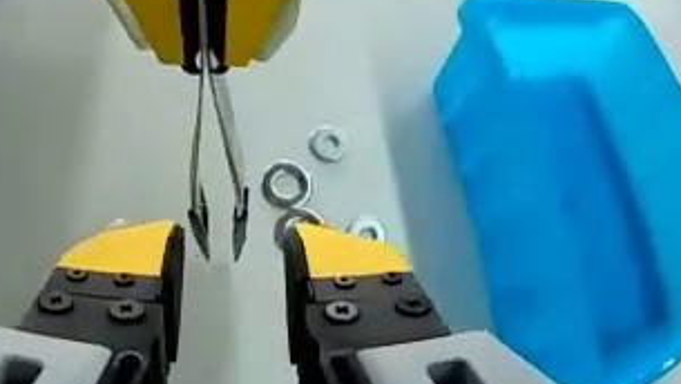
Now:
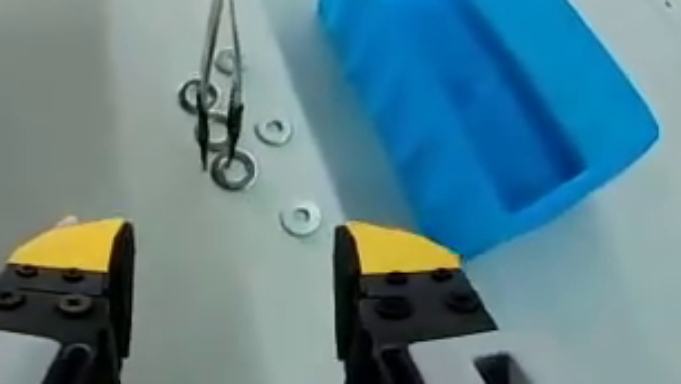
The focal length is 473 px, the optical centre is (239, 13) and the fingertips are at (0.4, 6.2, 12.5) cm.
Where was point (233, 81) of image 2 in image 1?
[329, 177]
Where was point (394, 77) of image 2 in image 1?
[509, 186]
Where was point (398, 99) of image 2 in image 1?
[510, 214]
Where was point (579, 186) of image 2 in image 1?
out of view
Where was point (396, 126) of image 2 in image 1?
[502, 247]
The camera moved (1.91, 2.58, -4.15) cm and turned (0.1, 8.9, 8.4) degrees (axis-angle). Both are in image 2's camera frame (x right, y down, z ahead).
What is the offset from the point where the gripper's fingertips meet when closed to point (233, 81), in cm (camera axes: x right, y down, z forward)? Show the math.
Same point in image 1: (329, 177)
Lens distortion: small
Corrected for the turn = (329, 177) rotated by (-0.1, -8.9, -8.4) degrees = (277, 165)
Parallax in y = 165 - 81 = 84 px
Pixels from centre = 165 - 13 = 152 px
Depth = (focal length * move down - pixels from centre * move ahead) / parallax = (473 * 2.58 - 152 * (-4.15)) / 84 = (1220.34 - (-630.8)) / 84 = 1851.14 / 84 = 22.0 cm
Right of the camera = (x - centre x) * depth / focal length = (233 - 239) * 22.0 / 473 = -0.3 cm
Down from the camera = (y - centre y) * depth / focal length = (81 - 13) * 22.0 / 473 = 3.2 cm
From the fingertips = (right, down, depth) - fingertips = (-0.3, 3.2, 22.0) - (0.4, 6.2, 12.5) = (-0.7, -3.0, 9.5) cm
Between the fingers? no
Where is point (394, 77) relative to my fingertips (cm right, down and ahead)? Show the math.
Same point in image 1: (509, 186)
Lens distortion: too large to triangulate
Depth ≈ 18.6 cm
Right of the camera ≈ 6.4 cm
Down from the camera ≈ 2.6 cm
From the fingertips = (right, down, depth) - fingertips = (6.4, 2.6, 18.6) - (0.4, 6.2, 12.5) = (6.0, -3.6, 6.1) cm
Between the fingers? no
